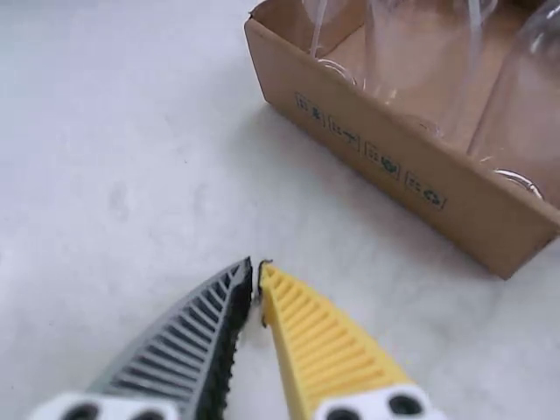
Q1. Relative to the camera, is the spot at [220, 265] farther off than the worktop near [105, 130]? Return JSON.
A1. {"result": false}

Q2. Tell me: the spot at [191, 40] or the spot at [267, 28], which is nearer the camera? Return JSON.
A2. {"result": "spot at [267, 28]"}

Q3. Give me the range from the camera to the spot at [58, 42]. Measure in cm. Return JSON.
A3. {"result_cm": 30.3}

